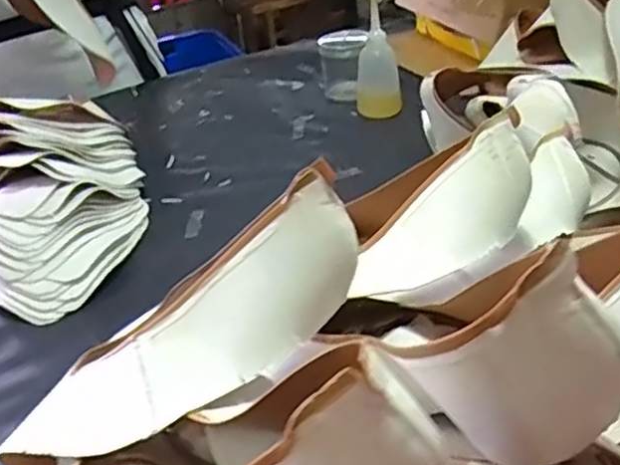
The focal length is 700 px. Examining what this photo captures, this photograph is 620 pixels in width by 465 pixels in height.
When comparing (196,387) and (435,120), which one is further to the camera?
(435,120)

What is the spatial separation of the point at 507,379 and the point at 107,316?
0.511 m

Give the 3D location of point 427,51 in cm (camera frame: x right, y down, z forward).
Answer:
(18.6, -28.6, 110.5)

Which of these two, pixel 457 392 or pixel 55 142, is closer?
pixel 457 392

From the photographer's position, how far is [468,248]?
0.445 metres

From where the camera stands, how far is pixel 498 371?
10.48 inches

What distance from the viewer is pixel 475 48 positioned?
992 millimetres

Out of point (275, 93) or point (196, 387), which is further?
point (275, 93)

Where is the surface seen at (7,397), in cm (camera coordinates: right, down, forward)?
(-26.5, 14.5, 61.4)

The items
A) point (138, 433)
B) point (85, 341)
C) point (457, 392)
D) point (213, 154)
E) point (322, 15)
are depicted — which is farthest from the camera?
point (322, 15)

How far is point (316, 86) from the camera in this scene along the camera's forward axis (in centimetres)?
103.7

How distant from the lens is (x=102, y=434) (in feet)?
1.168

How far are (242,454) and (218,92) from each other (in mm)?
805

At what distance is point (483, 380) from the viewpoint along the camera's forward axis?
0.891 ft

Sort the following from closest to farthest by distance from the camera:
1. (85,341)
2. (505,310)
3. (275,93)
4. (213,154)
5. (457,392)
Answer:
(505,310)
(457,392)
(85,341)
(213,154)
(275,93)

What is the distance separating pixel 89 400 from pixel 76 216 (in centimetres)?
40.3

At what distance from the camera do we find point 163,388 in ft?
1.174

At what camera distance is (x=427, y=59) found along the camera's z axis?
43.58 inches

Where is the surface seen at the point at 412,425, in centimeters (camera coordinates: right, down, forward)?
(3.6, 6.7, 24.2)

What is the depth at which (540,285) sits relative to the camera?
0.253 metres

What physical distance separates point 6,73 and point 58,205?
1.623 ft

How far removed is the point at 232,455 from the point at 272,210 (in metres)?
0.127

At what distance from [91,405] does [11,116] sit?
1.560 ft
